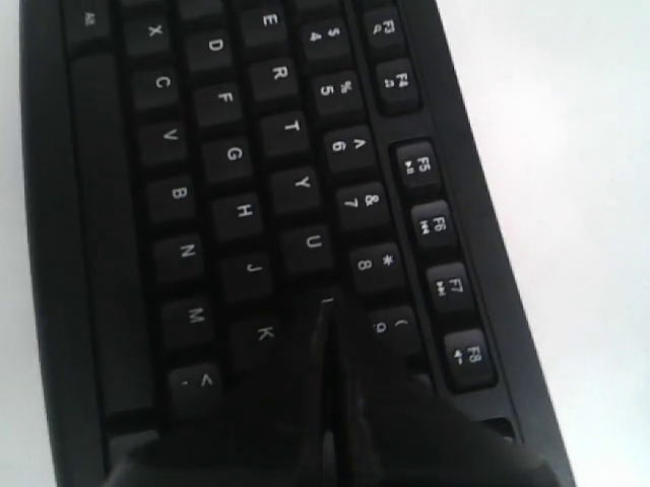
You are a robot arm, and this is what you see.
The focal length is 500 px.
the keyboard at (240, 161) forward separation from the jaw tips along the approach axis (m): 0.052
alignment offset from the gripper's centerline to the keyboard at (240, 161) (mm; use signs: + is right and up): -27, 37
